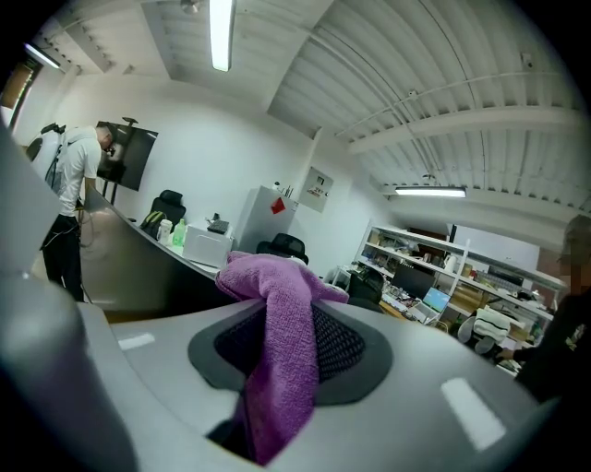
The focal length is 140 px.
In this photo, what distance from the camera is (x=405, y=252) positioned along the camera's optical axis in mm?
2166

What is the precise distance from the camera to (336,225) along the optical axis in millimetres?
2284

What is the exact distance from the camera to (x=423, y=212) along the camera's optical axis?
2.22 meters

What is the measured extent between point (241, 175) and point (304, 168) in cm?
89.6

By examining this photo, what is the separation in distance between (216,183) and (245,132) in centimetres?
81.0

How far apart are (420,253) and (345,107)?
347.5 centimetres

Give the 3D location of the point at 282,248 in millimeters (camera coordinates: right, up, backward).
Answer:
(-113, -133, -1214)

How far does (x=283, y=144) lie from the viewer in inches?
72.48

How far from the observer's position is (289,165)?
1954 mm

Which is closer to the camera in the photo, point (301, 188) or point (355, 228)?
point (301, 188)

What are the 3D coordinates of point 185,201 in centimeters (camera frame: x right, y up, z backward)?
(-141.4, 41.1, -150.7)

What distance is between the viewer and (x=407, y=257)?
197.9cm

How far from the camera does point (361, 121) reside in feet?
4.56

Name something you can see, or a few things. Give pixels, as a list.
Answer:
- cloth (282, 347)

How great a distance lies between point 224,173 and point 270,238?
1063 millimetres

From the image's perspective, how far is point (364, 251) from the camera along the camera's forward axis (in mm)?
2898

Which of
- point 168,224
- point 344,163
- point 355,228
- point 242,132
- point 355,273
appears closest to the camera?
point 168,224

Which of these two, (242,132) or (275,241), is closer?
(275,241)
